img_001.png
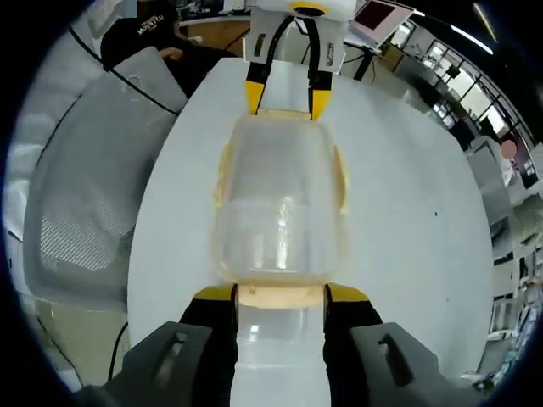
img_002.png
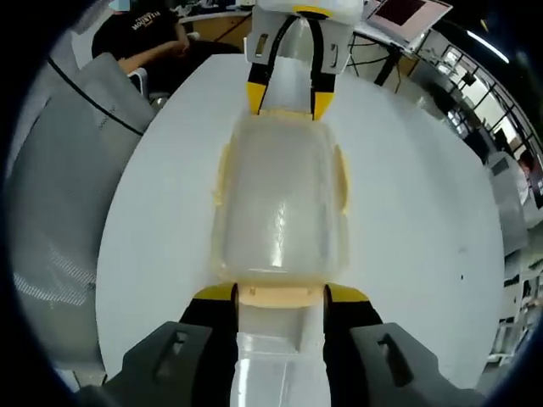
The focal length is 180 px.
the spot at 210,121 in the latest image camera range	22.6 centimeters
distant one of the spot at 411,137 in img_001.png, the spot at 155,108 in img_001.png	the spot at 411,137 in img_001.png
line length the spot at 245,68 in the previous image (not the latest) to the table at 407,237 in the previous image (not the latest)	58.3 centimeters
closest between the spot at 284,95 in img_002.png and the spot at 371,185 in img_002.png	the spot at 371,185 in img_002.png
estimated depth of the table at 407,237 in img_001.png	27.0 centimeters
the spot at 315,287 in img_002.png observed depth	11.2 centimeters
